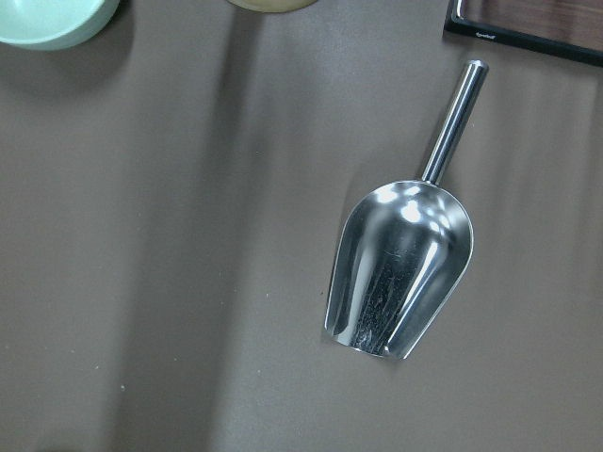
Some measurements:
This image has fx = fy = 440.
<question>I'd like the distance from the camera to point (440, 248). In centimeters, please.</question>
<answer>33.6</answer>
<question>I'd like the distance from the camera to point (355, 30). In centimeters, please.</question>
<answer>36.9</answer>
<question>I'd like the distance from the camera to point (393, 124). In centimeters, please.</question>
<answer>36.9</answer>
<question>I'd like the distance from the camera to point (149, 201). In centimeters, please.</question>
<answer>36.4</answer>
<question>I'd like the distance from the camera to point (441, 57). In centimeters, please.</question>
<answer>37.0</answer>
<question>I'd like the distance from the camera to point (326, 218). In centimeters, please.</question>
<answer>36.7</answer>
